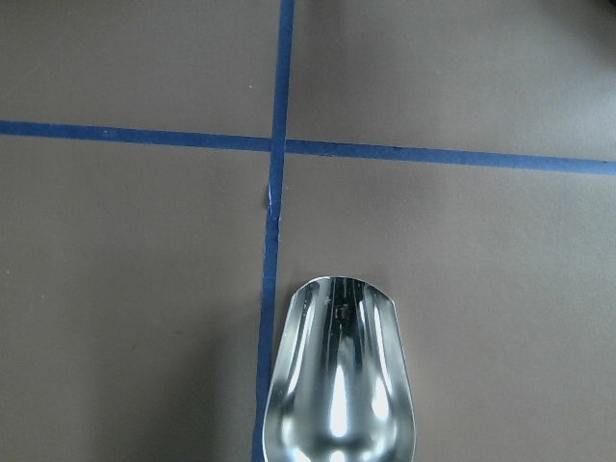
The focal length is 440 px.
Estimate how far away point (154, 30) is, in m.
0.322
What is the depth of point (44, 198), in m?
0.315
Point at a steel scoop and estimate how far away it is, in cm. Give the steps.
Position in the image: (349, 371)
Edges: (273, 369), (405, 369)
Apparent span = 405 - 273 = 132 px
Real span ≈ 9.1 cm
Distance = focal length * real span / apparent span = 440 * 9.1 / 132 = 30.3 cm
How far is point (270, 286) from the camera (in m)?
0.322
